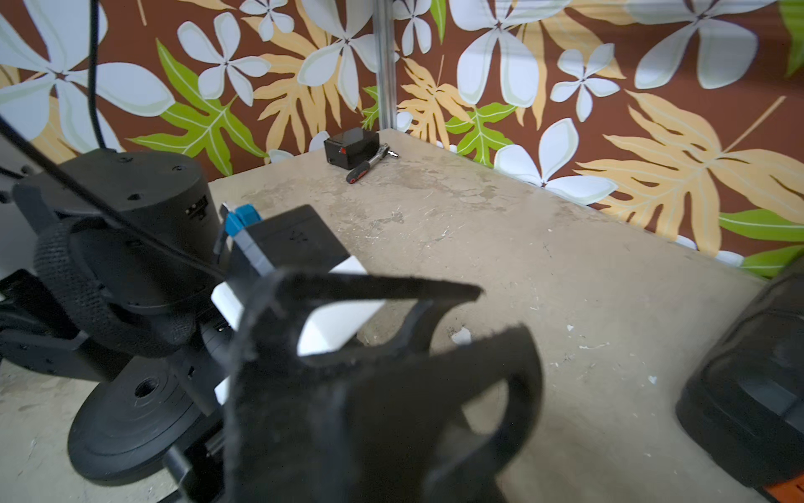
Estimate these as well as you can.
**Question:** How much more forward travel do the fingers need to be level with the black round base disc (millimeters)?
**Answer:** Something like 83mm.

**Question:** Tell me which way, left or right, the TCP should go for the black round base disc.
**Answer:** I'd say left.

